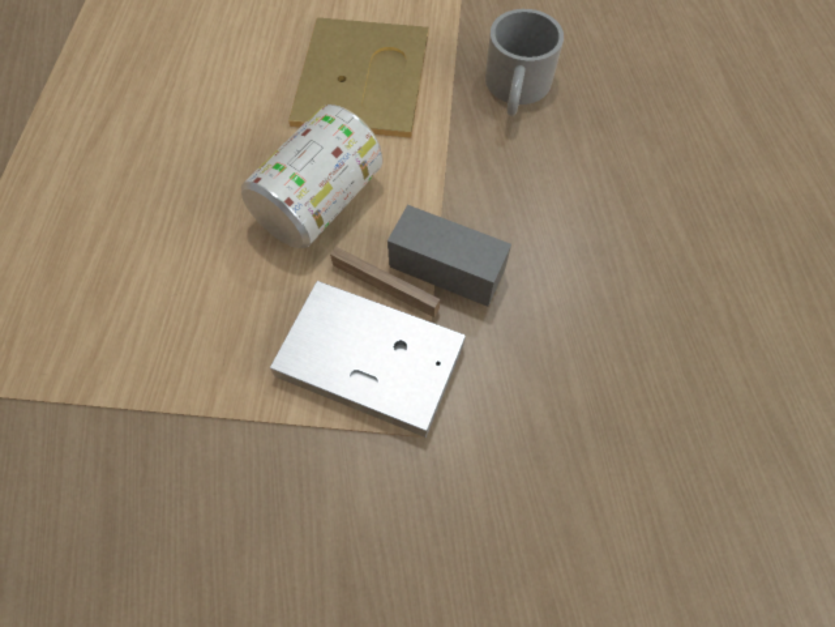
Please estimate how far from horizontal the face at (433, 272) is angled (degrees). approximately 90 degrees
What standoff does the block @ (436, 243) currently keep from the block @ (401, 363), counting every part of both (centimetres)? approximately 4.1 centimetres
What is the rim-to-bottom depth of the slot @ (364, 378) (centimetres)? approximately 0.5 centimetres
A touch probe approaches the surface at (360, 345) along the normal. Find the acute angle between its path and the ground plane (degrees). approximately 90 degrees
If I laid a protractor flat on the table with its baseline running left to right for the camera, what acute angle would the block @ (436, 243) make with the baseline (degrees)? approximately 25 degrees
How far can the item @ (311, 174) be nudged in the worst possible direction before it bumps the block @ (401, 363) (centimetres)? approximately 3.3 centimetres
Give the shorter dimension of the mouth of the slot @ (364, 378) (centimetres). approximately 1.0 centimetres
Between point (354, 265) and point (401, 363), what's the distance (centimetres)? approximately 9.8 centimetres
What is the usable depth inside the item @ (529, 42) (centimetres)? approximately 5.3 centimetres
